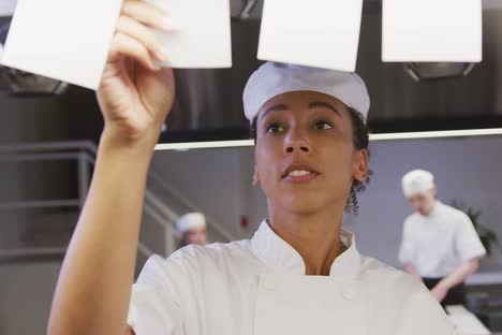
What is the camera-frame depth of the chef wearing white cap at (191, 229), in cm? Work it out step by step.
Edge pixels: (191, 211), (191, 244)
Physical span across the view ≈ 20.7 cm
Span in pixels = 244 − 211 = 33 px
Focal length ≈ 700 px
Distance from the camera = focal length × physical span ÷ span in pixels = 700 × 20.7 ÷ 33 = 439.1 cm
